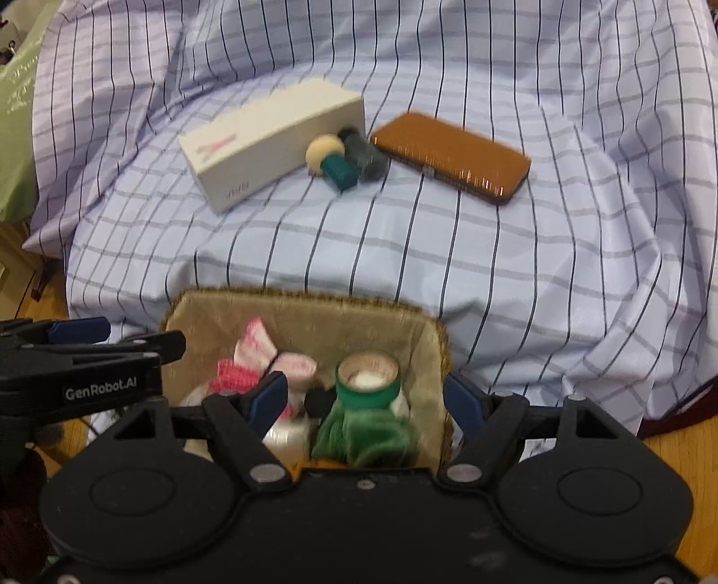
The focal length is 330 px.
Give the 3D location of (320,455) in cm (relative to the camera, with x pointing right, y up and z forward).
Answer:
(-3.7, -12.2, 23.3)

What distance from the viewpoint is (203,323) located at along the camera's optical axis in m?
0.285

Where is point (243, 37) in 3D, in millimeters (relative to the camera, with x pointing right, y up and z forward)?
(-196, 403, 383)

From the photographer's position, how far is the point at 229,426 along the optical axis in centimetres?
7.0

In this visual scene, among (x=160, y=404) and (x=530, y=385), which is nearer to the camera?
(x=160, y=404)

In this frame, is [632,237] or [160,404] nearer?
[160,404]

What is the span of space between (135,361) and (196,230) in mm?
210

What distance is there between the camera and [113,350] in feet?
0.363

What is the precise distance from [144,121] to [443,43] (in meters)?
0.465

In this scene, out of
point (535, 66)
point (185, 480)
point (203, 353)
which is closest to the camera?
point (185, 480)

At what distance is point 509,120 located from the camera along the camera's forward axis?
35.6 centimetres

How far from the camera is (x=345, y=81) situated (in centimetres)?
42.5

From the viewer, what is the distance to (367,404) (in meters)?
0.226

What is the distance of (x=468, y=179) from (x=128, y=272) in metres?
0.349

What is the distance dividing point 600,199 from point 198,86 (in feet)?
2.029

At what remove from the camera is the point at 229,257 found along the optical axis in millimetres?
263

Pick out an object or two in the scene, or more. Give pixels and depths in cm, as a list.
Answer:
- tan fabric-lined basket (310, 306): 25.8 cm
- brown case (453, 157): 29.0 cm
- dark cap (366, 155): 28.9 cm
- cream box (274, 139): 28.1 cm
- teal handle (330, 162): 29.0 cm

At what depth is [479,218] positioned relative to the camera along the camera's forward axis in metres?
0.265
